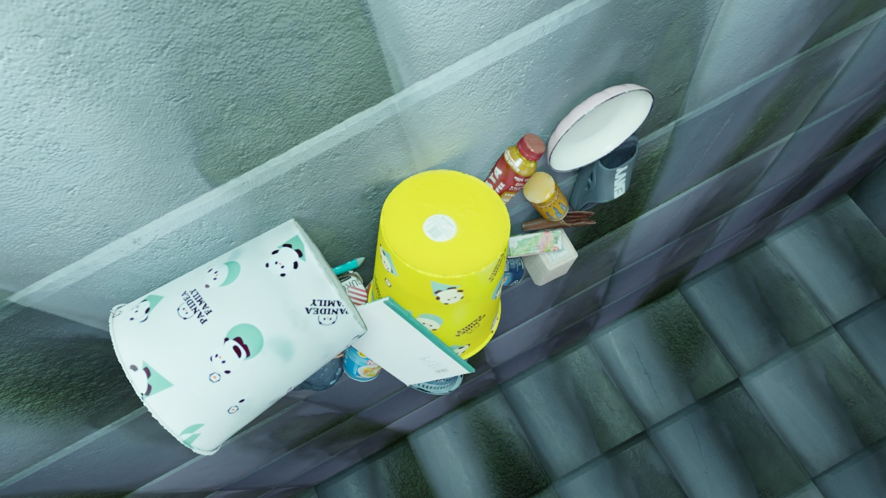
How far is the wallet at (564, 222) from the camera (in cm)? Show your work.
Edges: (522, 224), (592, 217)
Actual span ≈ 14.6 cm
Apparent span = √((592 − 522)² + (224 − 217)²) = 70 px
Focal length ≈ 640 px
Depth = focal length × actual span ÷ apparent span = 640 × 14.6 ÷ 70 = 133.5 cm
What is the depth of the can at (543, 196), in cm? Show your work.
Edges: (530, 178), (564, 217)
Actual span ≈ 9.6 cm
Apparent span = √((564 − 530)² + (217 − 178)²) = 52 px
Depth = focal length × actual span ÷ apparent span = 640 × 9.6 ÷ 52 = 118.2 cm
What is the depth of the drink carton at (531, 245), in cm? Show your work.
Edges: (507, 247), (560, 239)
Actual span ≈ 11.1 cm
Apparent span = √((560 − 507)² + (247 − 239)²) = 54 px
Depth = focal length × actual span ÷ apparent span = 640 × 11.1 ÷ 54 = 131.6 cm
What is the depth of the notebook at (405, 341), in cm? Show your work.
Edges: (358, 306), (448, 377)
Actual span ≈ 17.8 cm
Apparent span = √((448 − 358)² + (377 − 306)²) = 115 px
Depth = focal length × actual span ÷ apparent span = 640 × 17.8 ÷ 115 = 99.1 cm
